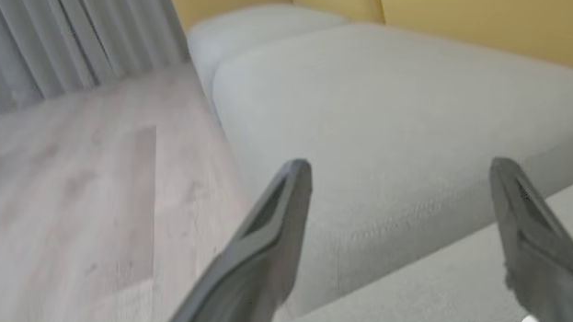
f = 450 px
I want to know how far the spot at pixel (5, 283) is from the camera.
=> ~129.0 centimetres
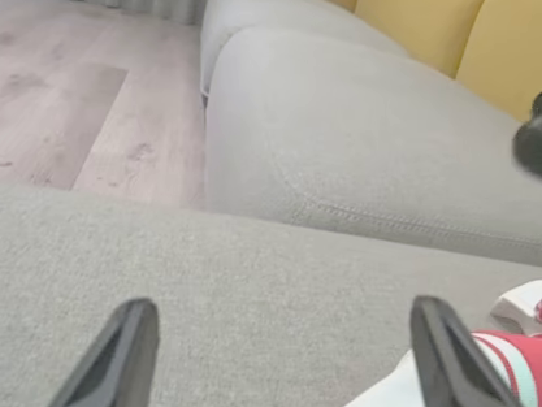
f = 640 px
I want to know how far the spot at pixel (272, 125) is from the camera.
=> ~82.1 centimetres
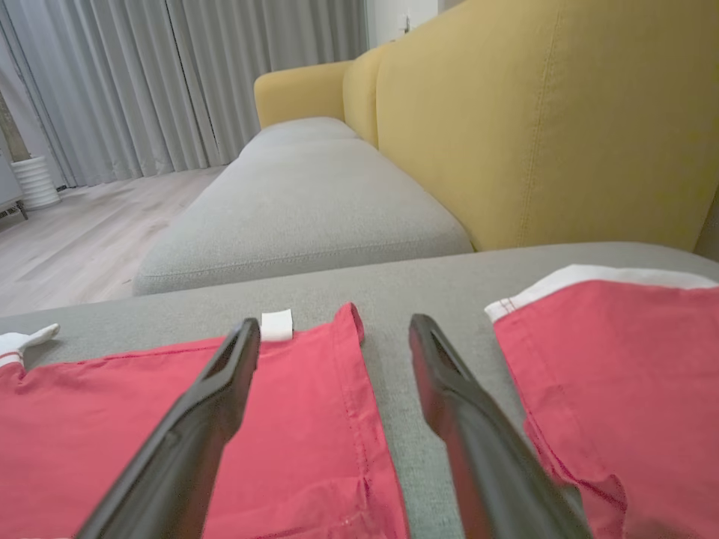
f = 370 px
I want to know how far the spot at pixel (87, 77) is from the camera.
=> ~298.4 centimetres
